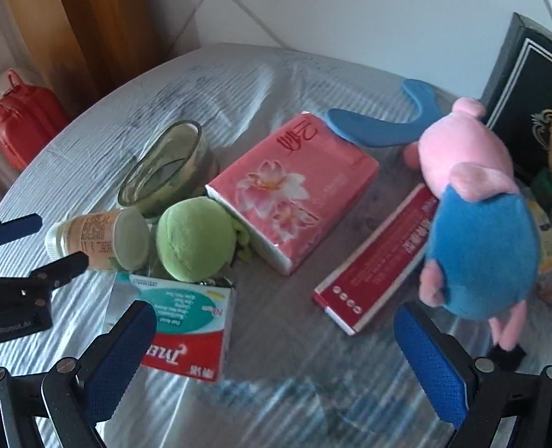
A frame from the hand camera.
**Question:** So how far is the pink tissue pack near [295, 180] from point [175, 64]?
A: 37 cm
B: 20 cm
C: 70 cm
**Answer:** A

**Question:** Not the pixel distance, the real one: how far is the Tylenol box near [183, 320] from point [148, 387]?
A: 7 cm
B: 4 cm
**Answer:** A

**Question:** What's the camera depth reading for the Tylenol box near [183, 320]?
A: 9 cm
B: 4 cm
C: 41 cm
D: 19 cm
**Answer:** D

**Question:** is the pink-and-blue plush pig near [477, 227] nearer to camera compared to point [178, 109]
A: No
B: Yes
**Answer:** B

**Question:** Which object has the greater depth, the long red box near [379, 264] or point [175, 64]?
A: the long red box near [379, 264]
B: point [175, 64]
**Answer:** B

